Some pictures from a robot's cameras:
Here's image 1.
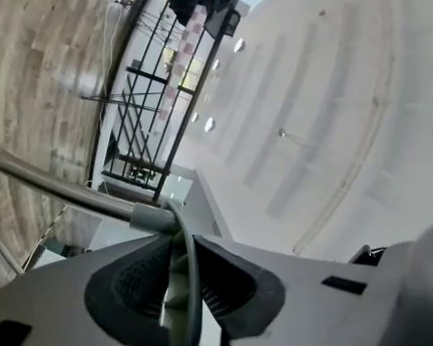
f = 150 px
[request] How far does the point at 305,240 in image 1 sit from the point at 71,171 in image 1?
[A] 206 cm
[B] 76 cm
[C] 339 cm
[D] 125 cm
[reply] C
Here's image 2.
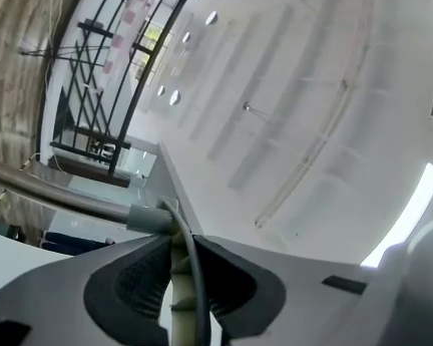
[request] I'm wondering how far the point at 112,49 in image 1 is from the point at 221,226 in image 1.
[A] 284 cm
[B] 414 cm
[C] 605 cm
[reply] A
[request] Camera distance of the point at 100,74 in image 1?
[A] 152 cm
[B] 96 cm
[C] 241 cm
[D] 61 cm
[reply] B
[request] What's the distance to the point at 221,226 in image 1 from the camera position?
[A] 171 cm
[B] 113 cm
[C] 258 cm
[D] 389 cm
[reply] C
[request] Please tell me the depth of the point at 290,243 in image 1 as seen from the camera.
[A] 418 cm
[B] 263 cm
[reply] B
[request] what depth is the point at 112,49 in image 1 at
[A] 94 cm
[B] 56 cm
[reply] A
